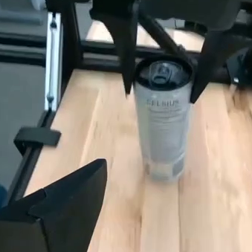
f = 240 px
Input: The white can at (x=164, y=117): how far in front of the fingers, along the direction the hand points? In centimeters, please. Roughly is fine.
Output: I'd say 11cm.
